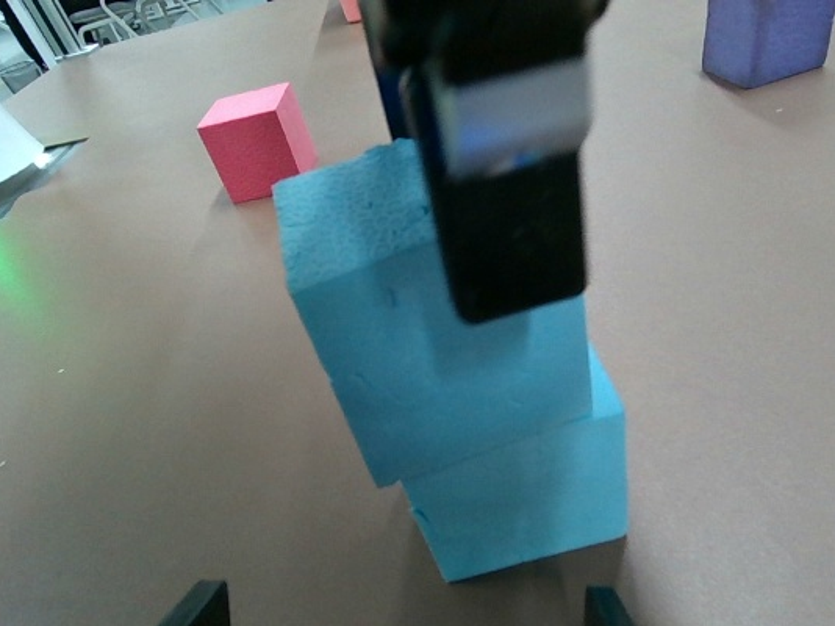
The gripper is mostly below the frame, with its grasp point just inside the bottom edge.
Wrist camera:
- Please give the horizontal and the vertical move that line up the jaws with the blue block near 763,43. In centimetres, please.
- right by 22.3 centimeters, up by 25.6 centimeters
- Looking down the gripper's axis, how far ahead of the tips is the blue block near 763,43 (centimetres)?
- 26.9 centimeters
